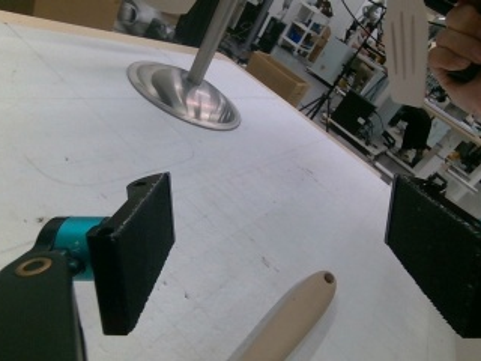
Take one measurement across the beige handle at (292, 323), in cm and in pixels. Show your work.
True span: about 2.1 cm
Opposite edges: (277, 310), (306, 334)
Span in the image = sqrt((306 - 277)^2 + (334 - 310)^2) = 38 px
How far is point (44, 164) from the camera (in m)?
0.206
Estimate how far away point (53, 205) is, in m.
0.187
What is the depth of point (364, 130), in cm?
300.9
